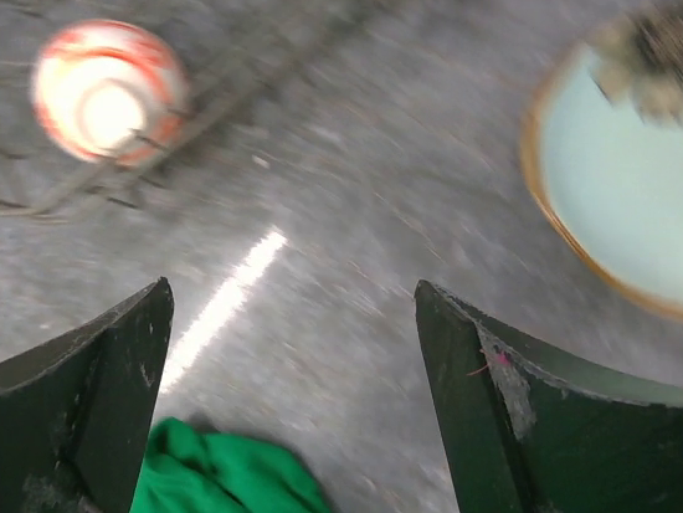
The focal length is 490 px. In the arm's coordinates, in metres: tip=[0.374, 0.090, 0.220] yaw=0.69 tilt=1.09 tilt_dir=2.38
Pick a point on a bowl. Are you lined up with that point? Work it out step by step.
Bowl: at (109, 85)
Going straight down, the gripper lands at: (366, 316)
Gap right in the image ≈ -0.158 m
Gap up in the image ≈ 0.155 m
Image right, in the arm's axes = (cos(yaw), sin(yaw)) = (cos(0.69), sin(0.69)) = (0.771, 0.637)
Image up, in the arm's axes = (-sin(yaw), cos(yaw)) = (-0.637, 0.771)
Move = gap right · image right + gap up · image up = -0.158 · (0.771, 0.637) + 0.155 · (-0.637, 0.771) = (-0.221, 0.019) m
Target = tip + move = (0.374, 0.090) + (-0.221, 0.019) = (0.153, 0.109) m
Length of the move = √((-0.221)² + 0.019²) = 0.222 m
Lined up (within 0.02 m)? 0.222 ≥ 0.02, so no
